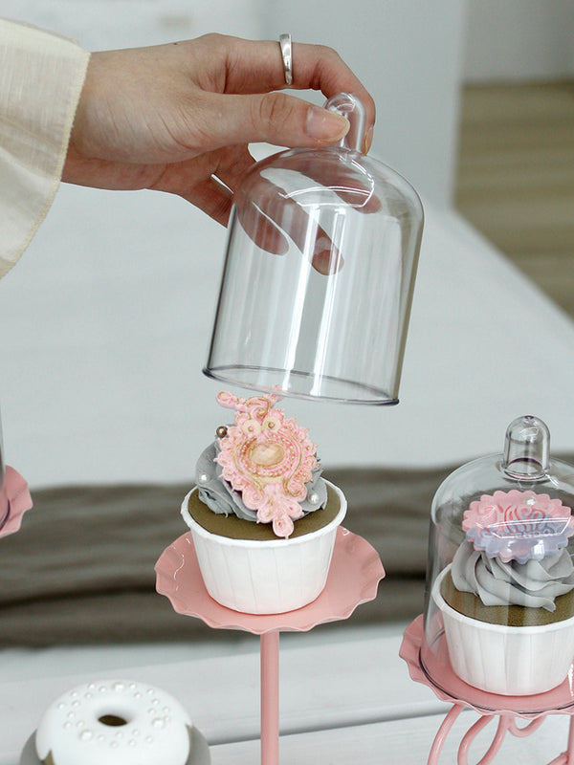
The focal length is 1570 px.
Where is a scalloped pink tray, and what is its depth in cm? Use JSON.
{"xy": [327, 607], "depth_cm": 60.3}
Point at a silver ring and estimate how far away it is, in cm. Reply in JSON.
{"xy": [287, 56], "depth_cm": 74.7}
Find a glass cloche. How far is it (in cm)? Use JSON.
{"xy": [319, 274], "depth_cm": 66.7}
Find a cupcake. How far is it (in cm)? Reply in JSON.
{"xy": [262, 512], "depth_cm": 59.1}
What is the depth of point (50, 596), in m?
0.989
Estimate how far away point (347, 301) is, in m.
0.669
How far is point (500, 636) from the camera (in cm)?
57.9
